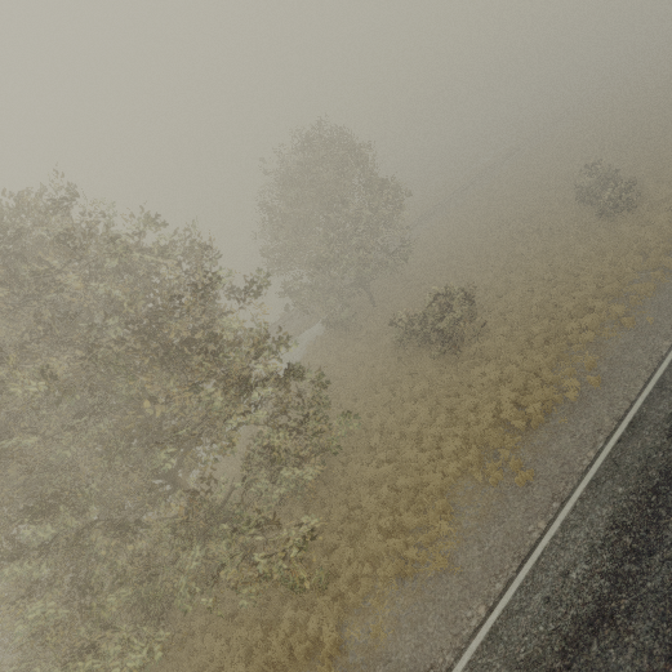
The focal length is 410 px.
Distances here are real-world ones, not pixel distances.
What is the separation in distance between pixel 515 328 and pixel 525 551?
39.5 feet

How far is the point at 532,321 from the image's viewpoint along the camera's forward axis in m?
21.1

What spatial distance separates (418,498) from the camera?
15464mm

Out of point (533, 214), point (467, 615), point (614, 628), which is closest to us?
point (614, 628)

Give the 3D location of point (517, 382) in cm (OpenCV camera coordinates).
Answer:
(758, 188, 1736)

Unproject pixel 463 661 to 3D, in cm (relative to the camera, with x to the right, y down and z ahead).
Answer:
(312, 790, 1057)

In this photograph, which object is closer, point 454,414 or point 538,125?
point 454,414

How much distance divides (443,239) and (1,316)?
34629mm

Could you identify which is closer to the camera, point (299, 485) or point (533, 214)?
point (299, 485)

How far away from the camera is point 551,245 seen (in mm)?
26466

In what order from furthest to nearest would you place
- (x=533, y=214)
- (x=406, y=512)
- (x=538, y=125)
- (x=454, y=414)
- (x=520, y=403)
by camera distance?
(x=538, y=125) → (x=533, y=214) → (x=454, y=414) → (x=520, y=403) → (x=406, y=512)

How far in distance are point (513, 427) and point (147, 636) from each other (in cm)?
1387

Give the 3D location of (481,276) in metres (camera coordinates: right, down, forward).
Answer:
(9.83, -4.08, 27.65)

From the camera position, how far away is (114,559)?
12.4m

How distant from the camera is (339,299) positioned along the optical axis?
32012mm

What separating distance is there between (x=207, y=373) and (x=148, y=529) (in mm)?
5302

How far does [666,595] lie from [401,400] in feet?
41.0

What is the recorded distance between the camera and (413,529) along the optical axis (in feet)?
48.0

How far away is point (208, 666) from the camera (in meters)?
14.4

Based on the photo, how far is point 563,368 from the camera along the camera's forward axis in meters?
17.3

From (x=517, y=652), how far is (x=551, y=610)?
126cm

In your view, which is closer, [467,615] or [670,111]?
[467,615]
